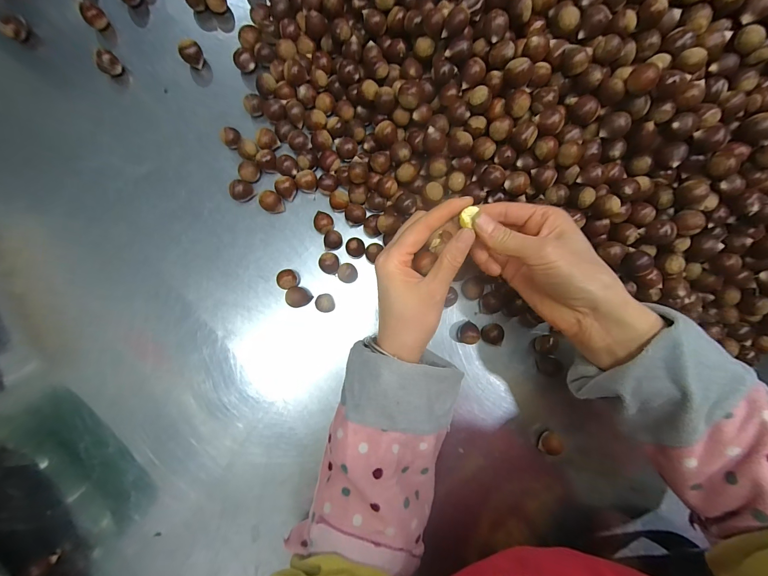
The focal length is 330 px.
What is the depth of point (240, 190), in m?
0.341
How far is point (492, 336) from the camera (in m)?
0.341
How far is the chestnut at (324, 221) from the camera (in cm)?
35.2
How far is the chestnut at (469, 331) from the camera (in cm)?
34.8
